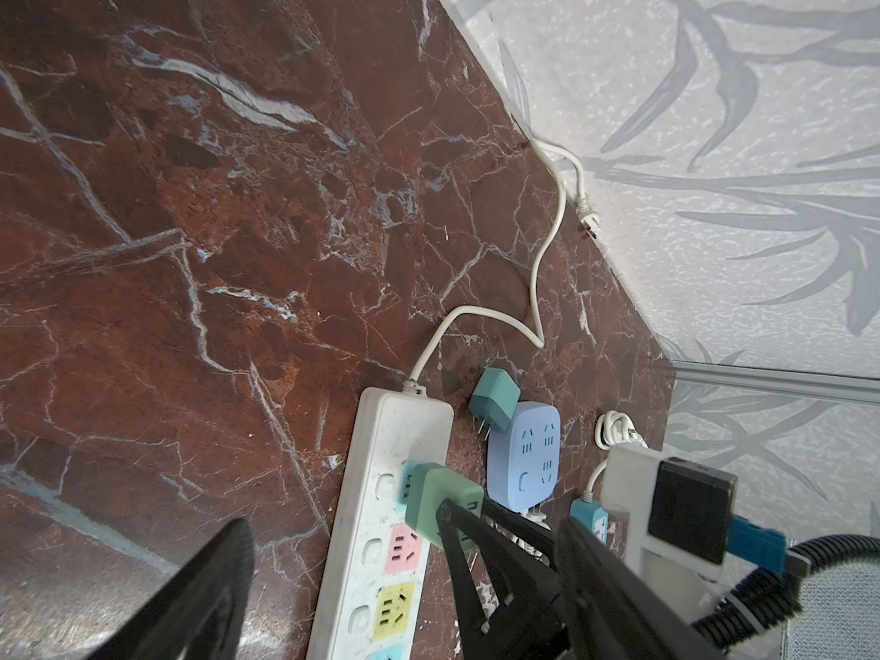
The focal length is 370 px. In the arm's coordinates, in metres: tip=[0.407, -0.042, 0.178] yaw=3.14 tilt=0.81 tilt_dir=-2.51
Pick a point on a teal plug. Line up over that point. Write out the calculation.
Teal plug: at (493, 402)
Going straight down, the gripper lands at: (219, 415)
Gap right in the picture ≈ 0.229 m
Gap up in the picture ≈ -0.020 m, after correcting for the viewing angle (in raw pixels, the point is above the landing spot)
Picture right, in the arm's axes = (cos(yaw), sin(yaw)) = (cos(3.14), sin(3.14)) = (-1.000, 0.002)
Picture up, in the arm's axes = (-sin(yaw), cos(yaw)) = (-0.002, -1.000)
Move = gap right · picture right + gap up · picture up = 0.229 · (-1.000, 0.002) + (-0.020) · (-0.002, -1.000) = (-0.229, 0.020) m
New position = tip + move = (0.407, -0.042) + (-0.229, 0.020) = (0.178, -0.022) m
Length of the move = √((-0.229)² + 0.020²) = 0.230 m
Lined up before the move (within 0.02 m)? 0.230 ≥ 0.02, so no
